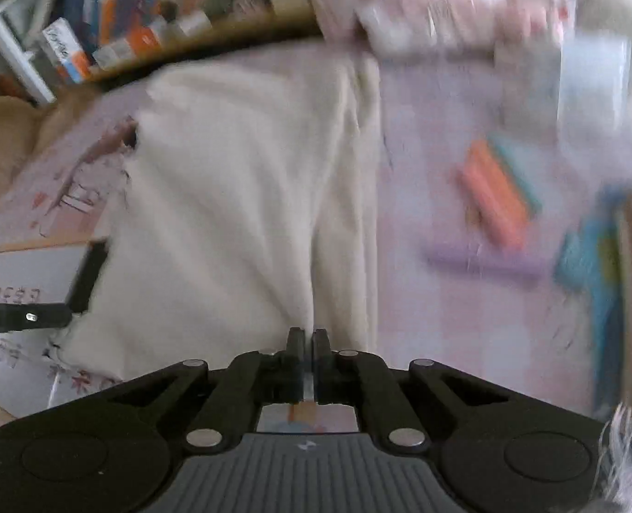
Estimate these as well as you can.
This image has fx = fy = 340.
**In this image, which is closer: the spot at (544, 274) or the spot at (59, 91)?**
The spot at (544, 274)

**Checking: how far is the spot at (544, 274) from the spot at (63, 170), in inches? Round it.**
22 inches

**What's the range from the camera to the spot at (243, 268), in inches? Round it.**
6 inches

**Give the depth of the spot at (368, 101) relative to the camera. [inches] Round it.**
8 inches

